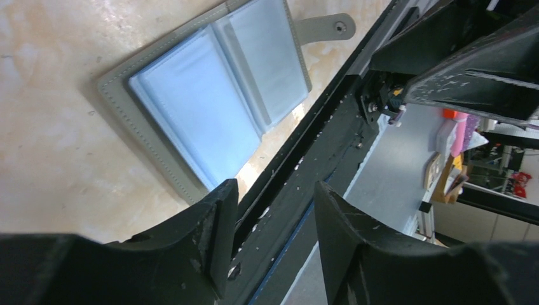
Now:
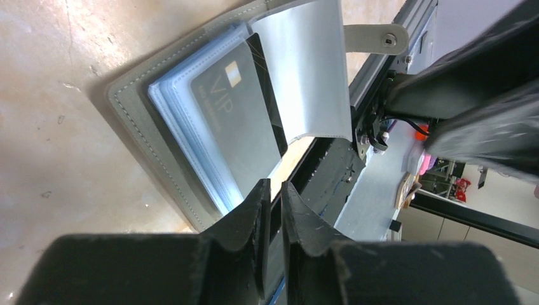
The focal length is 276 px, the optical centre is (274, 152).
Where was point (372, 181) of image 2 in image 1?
[389, 153]
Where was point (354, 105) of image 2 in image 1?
[360, 73]
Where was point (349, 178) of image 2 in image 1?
[359, 144]
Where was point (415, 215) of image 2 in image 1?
[464, 211]
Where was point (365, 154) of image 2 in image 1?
[377, 123]
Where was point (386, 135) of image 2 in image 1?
[402, 107]
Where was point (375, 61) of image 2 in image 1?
[381, 32]
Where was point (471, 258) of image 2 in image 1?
on the gripper
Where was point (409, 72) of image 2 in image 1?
hidden
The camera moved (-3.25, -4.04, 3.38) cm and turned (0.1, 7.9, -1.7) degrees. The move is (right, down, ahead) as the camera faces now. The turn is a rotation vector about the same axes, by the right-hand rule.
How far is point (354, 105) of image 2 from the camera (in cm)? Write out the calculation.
Match in image 1: (360, 73)
Lens distortion: small
Without the rotation = (360, 73) rotated by (-0.1, -7.9, 1.7) degrees = (322, 78)
Disparity in x = 322 - 354 = -32 px
Pixels from centre = 322 - 274 = 48 px
Depth = (focal length × move right - pixels from centre × move ahead) / disparity = (276 × (-3.25) - 48 × 3.38) / (-32) = (-897 - 162.24) / (-32) = -1059.24 / (-32) = 33.1 cm
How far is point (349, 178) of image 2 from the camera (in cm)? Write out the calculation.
Match in image 1: (359, 144)
Lens distortion: small
Without the rotation = (359, 144) rotated by (-0.1, -7.9, 1.7) degrees = (319, 147)
Disparity in y = 147 - 178 = -31 px
Pixels from centre = 147 - 152 = -5 px
Depth = (focal length × move down - pixels from centre × move ahead) / disparity = (276 × (-4.04) - (-5) × 3.38) / (-31) = (-1115.04 - (-16.9)) / (-31) = -1098.14 / (-31) = 35.4 cm
